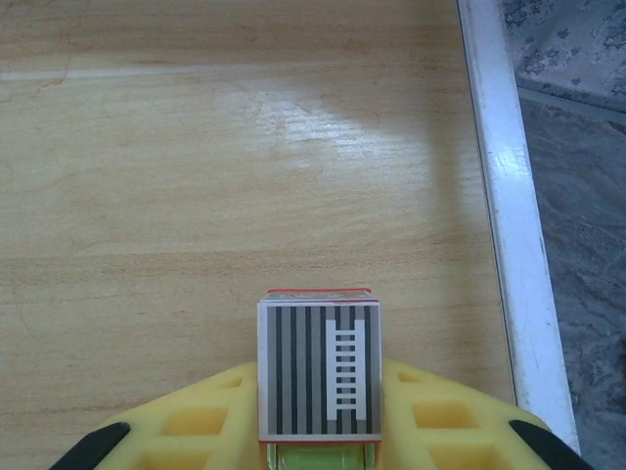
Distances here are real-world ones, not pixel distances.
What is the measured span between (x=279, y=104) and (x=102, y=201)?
0.070 metres

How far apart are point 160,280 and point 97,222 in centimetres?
3.0

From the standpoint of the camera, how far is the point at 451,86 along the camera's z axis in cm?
13.9

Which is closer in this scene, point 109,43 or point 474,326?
point 474,326

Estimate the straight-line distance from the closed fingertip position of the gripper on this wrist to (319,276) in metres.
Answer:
0.037

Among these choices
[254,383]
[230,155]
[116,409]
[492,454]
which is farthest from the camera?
[230,155]

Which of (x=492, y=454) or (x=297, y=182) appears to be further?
(x=297, y=182)

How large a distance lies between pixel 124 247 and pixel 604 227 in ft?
1.790

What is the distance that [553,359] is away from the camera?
93mm

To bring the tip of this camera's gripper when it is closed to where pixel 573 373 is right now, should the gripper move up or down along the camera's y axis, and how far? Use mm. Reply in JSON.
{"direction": "down", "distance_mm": 121}

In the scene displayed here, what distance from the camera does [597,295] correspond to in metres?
0.449

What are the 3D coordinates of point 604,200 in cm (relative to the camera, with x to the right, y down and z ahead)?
(36.7, -4.5, 47.8)

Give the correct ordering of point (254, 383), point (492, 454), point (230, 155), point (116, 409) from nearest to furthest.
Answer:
point (492, 454) < point (254, 383) < point (116, 409) < point (230, 155)

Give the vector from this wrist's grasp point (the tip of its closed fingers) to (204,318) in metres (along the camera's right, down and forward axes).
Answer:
(-0.035, -0.009, 0.026)

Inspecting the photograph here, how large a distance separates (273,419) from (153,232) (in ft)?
0.257

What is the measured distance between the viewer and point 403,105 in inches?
5.42

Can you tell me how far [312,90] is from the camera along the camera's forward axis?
13.9 centimetres

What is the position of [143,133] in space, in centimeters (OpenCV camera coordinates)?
(-6.1, -3.6, 13.5)

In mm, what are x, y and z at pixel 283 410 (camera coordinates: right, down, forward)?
(-6, 34, 74)

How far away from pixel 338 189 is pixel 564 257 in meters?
0.447

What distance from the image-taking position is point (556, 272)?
0.456m

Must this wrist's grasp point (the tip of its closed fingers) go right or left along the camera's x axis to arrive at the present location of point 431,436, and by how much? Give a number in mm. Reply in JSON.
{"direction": "right", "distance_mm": 17}

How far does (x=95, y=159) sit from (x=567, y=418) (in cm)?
16.0

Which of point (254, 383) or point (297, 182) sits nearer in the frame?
point (254, 383)

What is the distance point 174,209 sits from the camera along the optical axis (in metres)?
0.128

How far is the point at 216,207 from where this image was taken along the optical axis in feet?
0.421

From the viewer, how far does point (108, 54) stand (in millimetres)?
143
